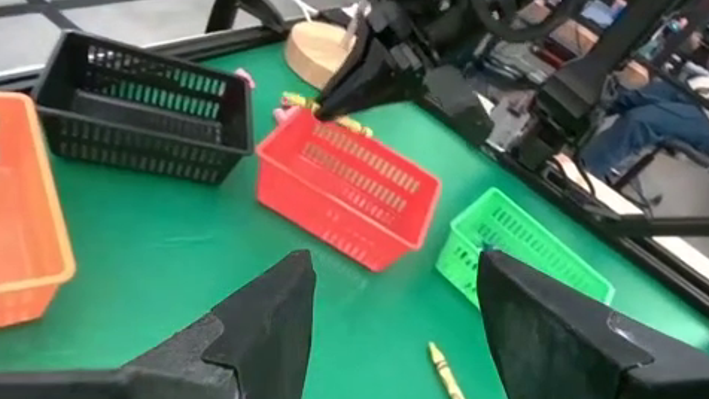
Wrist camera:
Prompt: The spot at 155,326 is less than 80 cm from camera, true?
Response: Yes

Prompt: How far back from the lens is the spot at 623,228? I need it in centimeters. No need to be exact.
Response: 63 cm

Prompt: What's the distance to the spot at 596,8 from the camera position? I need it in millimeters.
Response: 1769 mm

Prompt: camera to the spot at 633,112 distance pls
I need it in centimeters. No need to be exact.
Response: 189 cm

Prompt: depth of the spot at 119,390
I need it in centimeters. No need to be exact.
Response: 4 cm

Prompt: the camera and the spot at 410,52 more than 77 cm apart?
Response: No

